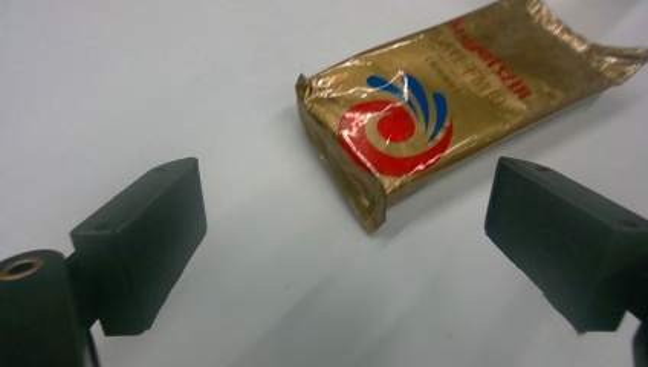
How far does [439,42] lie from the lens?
0.185m

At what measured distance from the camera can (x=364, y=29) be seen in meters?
0.258

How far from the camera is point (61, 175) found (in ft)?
0.560

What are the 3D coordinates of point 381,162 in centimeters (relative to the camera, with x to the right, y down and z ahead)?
(2.6, -0.9, 14.9)

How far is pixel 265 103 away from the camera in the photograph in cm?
20.6

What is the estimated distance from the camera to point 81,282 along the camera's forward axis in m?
0.063

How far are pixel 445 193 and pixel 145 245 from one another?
0.139 metres

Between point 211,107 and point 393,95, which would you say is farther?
point 211,107

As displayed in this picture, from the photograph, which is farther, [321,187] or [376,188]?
[321,187]

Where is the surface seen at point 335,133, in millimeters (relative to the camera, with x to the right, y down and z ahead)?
(5, -24, 157)

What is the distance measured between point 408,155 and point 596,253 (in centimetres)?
9.2

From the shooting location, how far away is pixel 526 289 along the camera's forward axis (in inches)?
5.49

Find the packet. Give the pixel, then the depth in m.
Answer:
(428, 115), 0.162 m

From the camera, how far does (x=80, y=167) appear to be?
0.571ft

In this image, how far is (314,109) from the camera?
16.5 cm

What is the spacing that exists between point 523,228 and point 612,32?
28.5 centimetres

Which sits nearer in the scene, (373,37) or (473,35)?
(473,35)

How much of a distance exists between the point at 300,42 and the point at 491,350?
22.3 centimetres
